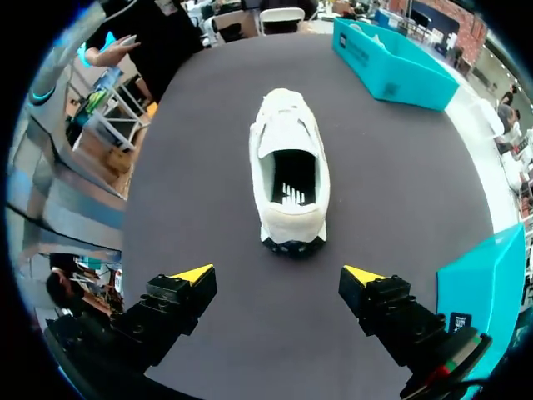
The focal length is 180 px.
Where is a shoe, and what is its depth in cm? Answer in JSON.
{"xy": [284, 141], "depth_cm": 18.4}
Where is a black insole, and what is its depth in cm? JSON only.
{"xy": [295, 167], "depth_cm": 24.6}
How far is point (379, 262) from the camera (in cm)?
22.9
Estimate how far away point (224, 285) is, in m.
0.238
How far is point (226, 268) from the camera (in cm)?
24.7
